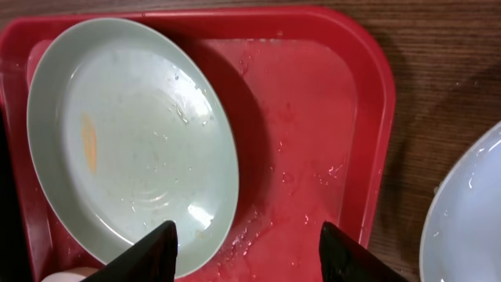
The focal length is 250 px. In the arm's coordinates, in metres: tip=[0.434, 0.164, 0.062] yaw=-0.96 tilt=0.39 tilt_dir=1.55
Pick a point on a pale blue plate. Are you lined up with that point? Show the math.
Pale blue plate: at (470, 211)
Where the gripper would land: (283, 175)
Error right in the image: about 0.094 m
Error up in the image: about -0.006 m
Image right, in the arm's axes = (cos(yaw), sin(yaw)) = (cos(-0.96), sin(-0.96)) = (0.574, -0.819)
Image up, in the arm's axes = (-sin(yaw), cos(yaw)) = (0.819, 0.574)
Move = error right * image right + error up * image up = 0.094 * (0.574, -0.819) + (-0.006) * (0.819, 0.574) = (0.049, -0.080) m
Target = tip + move = (0.434, 0.164) + (0.049, -0.080) = (0.483, 0.084) m
Distance to move = sqrt(0.049^2 + (-0.080)^2) = 0.094 m
Lined up (within 0.02 m)? 0.094 >= 0.02, so no
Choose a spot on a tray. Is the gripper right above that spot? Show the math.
Tray: at (314, 134)
Where the gripper would land: (283, 175)
Error right in the image: about 0.017 m
Error up in the image: about 0.027 m
Image right, in the arm's axes = (cos(yaw), sin(yaw)) = (cos(-0.96), sin(-0.96)) = (0.574, -0.819)
Image up, in the arm's axes = (-sin(yaw), cos(yaw)) = (0.819, 0.574)
Move = error right * image right + error up * image up = 0.017 * (0.574, -0.819) + 0.027 * (0.819, 0.574) = (0.032, 0.002) m
Target = tip + move = (0.434, 0.164) + (0.032, 0.002) = (0.466, 0.166) m
Distance to move = sqrt(0.032^2 + 0.002^2) = 0.032 m
Lined up (within 0.02 m)? 0.032 >= 0.02, so no
